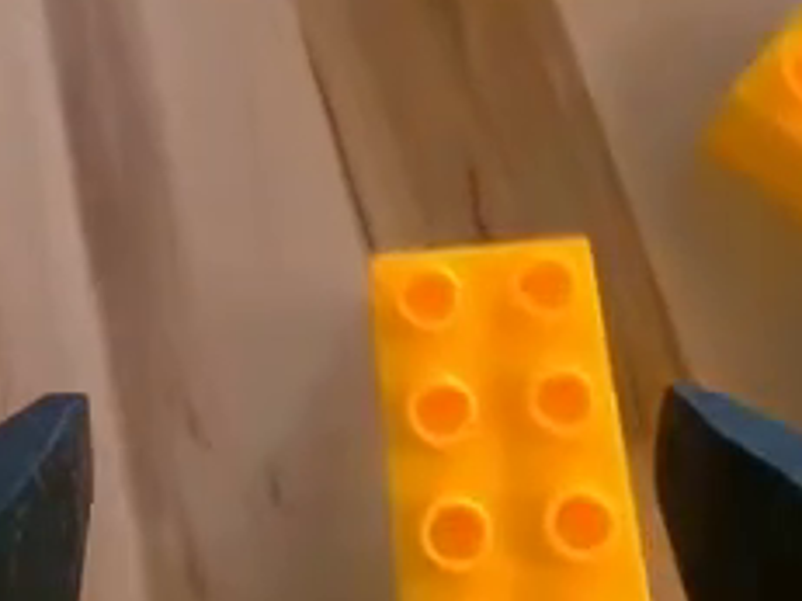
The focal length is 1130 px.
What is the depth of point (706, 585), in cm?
9.6
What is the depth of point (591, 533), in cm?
14.3
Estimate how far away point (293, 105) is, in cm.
19.4
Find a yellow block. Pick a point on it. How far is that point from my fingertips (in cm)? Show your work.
Where the fingertips would meet: pixel (388, 436), depth ≈ 10.9 cm
Yellow block: pixel (515, 481), depth ≈ 14.6 cm
Ahead = object depth − fingertip depth = 14.6 − 10.9 = 3.7 cm
Right of the fingertips ≈ 2.0 cm
Down from the fingertips ≈ 1.2 cm
Distance = √(ahead² + right² + down²) = √(3.7² + 2.0² + 1.2²) = 4.4 cm
